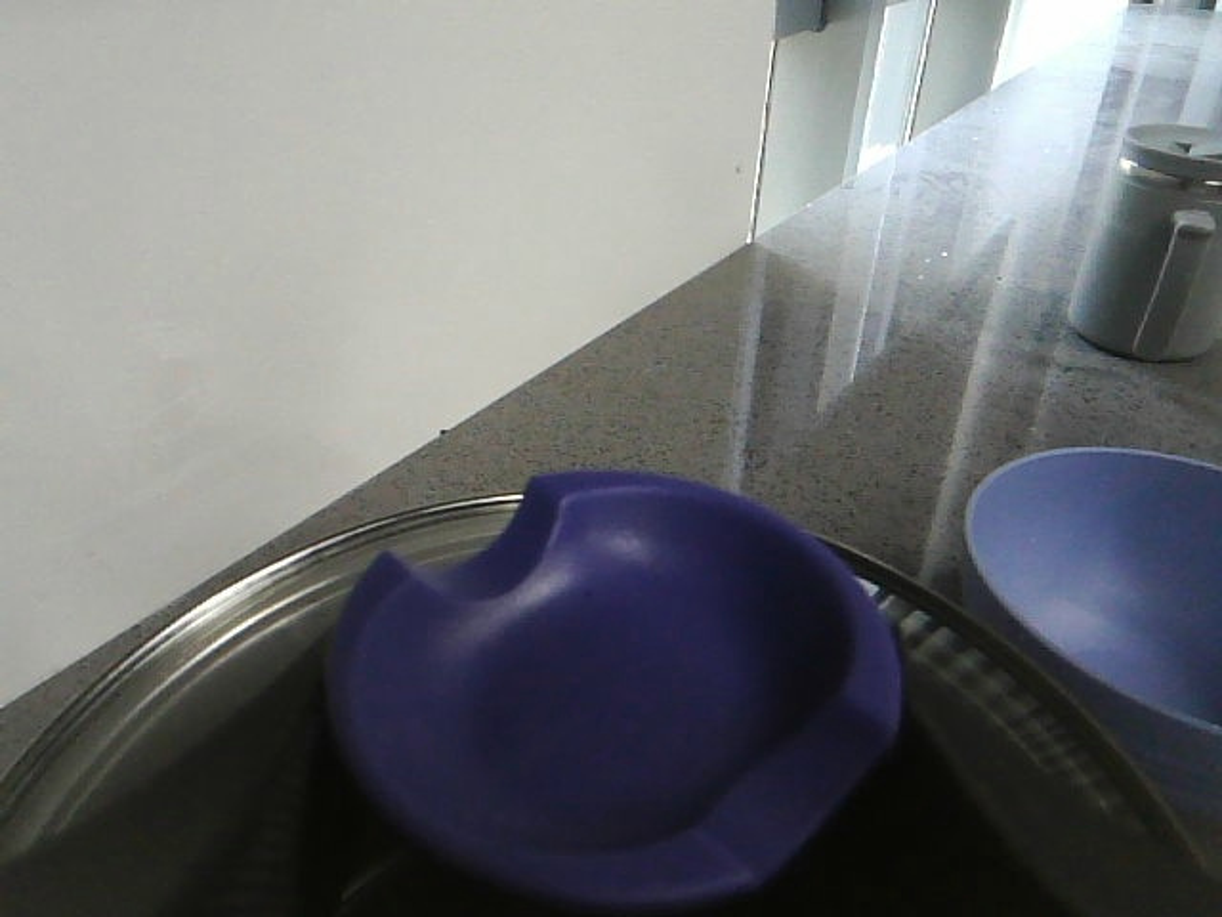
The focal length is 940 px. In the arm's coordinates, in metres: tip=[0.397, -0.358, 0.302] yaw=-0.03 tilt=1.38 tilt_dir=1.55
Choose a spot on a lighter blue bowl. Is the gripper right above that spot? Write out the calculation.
Lighter blue bowl: pixel (1093, 564)
Where the gripper would land: (608, 687)
Offset right in the picture ≈ 0.198 m
Offset up in the picture ≈ 0.216 m
Picture right, in the arm's axes = (cos(yaw), sin(yaw)) = (cos(-0.03), sin(-0.03)) = (1.000, -0.030)
Picture up, in the arm's axes = (-sin(yaw), cos(yaw)) = (0.030, 1.000)
Move = offset right * picture right + offset up * picture up = 0.198 * (1.000, -0.030) + 0.216 * (0.030, 1.000) = (0.204, 0.210) m
Goal = tip + move = (0.397, -0.358) + (0.204, 0.210) = (0.601, -0.148) m
Distance to move = sqrt(0.204^2 + 0.210^2) = 0.293 m
Lined up (within 0.02 m)? 0.293 >= 0.02, so no
